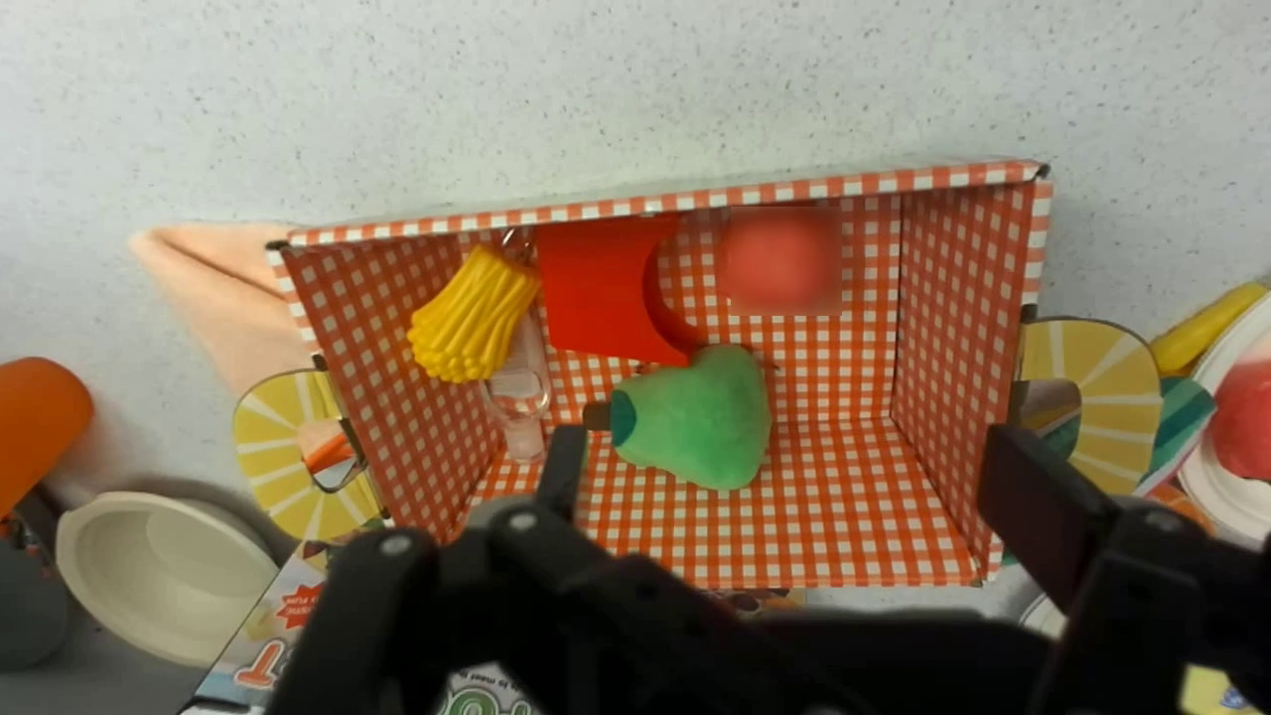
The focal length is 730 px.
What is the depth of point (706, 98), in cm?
31.6
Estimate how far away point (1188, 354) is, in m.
0.339
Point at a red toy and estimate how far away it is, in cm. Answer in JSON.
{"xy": [782, 261], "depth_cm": 28.9}
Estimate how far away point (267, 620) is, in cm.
33.7
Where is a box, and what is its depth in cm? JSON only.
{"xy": [963, 397], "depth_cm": 29.9}
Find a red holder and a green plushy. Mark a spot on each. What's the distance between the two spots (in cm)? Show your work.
Red holder: pixel (605, 288), depth: about 32.3 cm
Green plushy: pixel (696, 417), depth: about 32.8 cm
Difference in the image plane: about 7.1 cm
Depth difference = 32.8 - 32.3 = 0.5 cm
Distance = sqrt(difference in the image plane^2 + depth difference^2) = sqrt(7.1^2 + 0.5^2) = 7.1 cm
